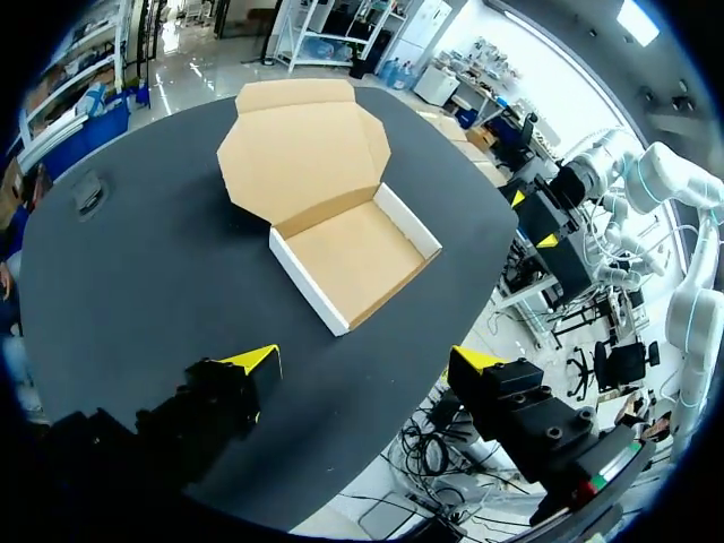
Compute the norm of the vector from point <308, 270> to point <312, 235>. In millimeters, please. Number only. 53
Compute the norm of the vector from point <420, 180> to point <269, 156>. In millimeters, please. Number only. 337
Compute the norm of the vector from point <459, 172> to point <397, 75>. In millimeters, please. Number only. 3449
